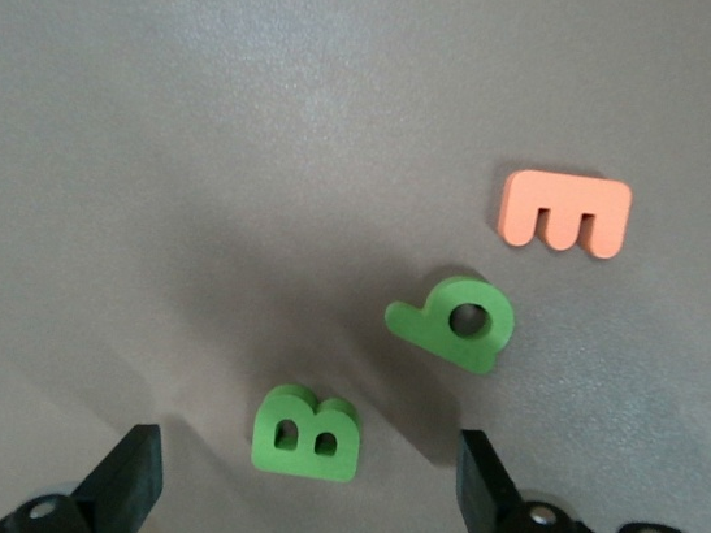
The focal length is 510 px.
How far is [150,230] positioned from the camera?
0.482ft

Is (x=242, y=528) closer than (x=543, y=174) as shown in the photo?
No

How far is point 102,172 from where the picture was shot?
0.474 feet

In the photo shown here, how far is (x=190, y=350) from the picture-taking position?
152mm

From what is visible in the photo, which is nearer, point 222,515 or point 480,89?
point 480,89

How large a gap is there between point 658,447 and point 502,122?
0.353ft

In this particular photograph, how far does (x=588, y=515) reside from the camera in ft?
0.515

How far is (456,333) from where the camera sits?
146 millimetres

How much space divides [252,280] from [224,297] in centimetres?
1.0

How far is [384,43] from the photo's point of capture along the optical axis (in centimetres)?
13.7

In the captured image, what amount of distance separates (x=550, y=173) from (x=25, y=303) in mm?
159

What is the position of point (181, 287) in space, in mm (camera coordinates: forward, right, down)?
(149, -52, 6)

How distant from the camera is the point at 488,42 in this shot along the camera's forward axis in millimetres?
136

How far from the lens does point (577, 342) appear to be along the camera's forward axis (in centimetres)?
14.8

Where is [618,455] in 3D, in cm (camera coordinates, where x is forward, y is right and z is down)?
(15.4, 7.9, 5.7)

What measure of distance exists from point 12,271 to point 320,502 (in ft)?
0.392

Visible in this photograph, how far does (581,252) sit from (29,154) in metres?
0.163

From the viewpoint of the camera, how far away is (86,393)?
156mm

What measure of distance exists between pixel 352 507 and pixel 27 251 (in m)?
0.128

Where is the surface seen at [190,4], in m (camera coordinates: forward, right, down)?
(0.136, -0.046, -0.072)
